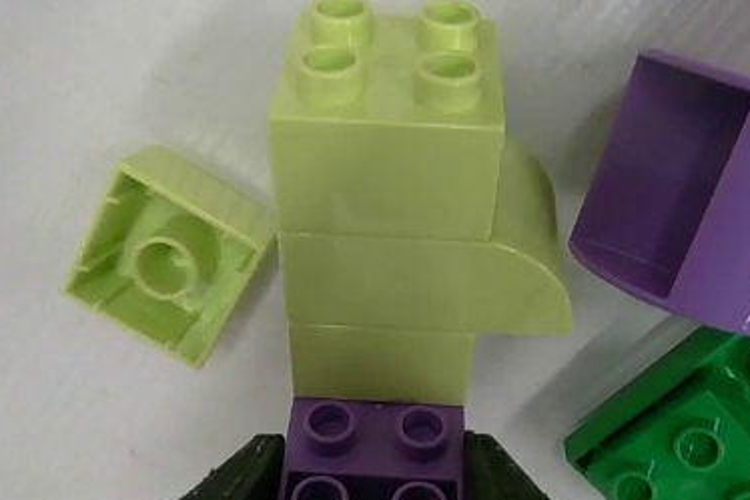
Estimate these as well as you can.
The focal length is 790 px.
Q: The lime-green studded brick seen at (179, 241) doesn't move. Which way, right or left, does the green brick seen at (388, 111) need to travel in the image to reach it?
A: left
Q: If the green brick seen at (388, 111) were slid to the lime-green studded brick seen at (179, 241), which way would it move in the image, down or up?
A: down
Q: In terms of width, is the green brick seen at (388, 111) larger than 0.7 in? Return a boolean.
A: true
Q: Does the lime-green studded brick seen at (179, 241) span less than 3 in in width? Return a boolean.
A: true
